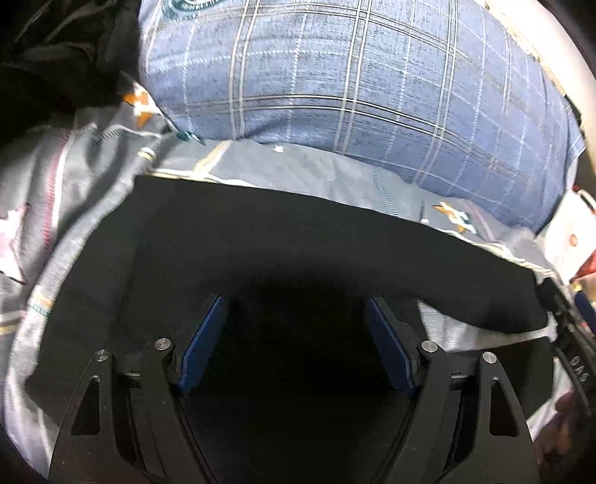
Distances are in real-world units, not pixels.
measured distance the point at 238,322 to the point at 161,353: 6.3 centimeters
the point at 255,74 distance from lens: 23.7 centimeters
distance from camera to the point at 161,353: 6.5 centimeters
